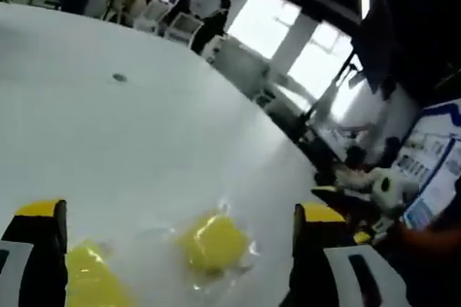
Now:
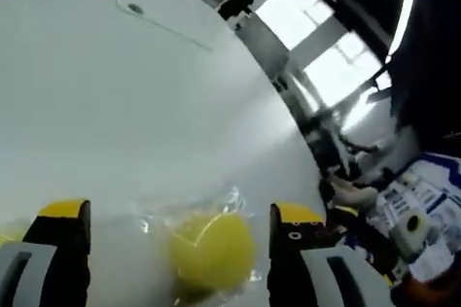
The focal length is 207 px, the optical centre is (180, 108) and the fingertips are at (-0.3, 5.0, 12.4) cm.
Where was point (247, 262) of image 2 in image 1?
[246, 243]
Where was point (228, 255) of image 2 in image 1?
[228, 240]
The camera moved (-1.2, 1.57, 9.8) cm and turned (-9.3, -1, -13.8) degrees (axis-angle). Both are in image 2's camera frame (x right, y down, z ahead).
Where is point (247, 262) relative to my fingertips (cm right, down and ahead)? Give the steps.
In image 1: (246, 243)
Lens distortion: large, but it mostly cancels out here
With the camera's turn undone = (246, 243) rotated by (9.3, 1, 13.8) degrees = (216, 211)
Parallax in y = 211 - 262 = -51 px
Pixels from centre = 211 - 108 = 103 px
Depth = (focal length × move down - pixels from centre × move ahead) / parallax = (207 × 1.57 - 103 × 9.8) / (-51) = (324.99 - 1009.4) / (-51) = -684.41 / (-51) = 13.4 cm
Right of the camera ≈ 5.7 cm
Down from the camera ≈ 13.3 cm
Offset = (right, down, depth) - fingertips = (5.7, 13.3, 13.4) - (-0.3, 5.0, 12.4) = (6.0, 8.3, 1.0) cm
Between the fingers? no
